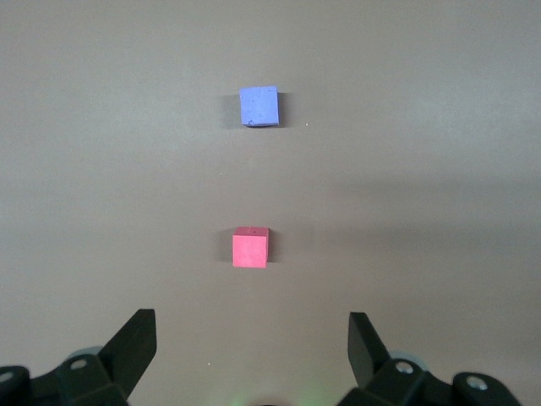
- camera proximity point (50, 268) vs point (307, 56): point (307, 56)
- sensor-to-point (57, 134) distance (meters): 0.615
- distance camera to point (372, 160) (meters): 0.601
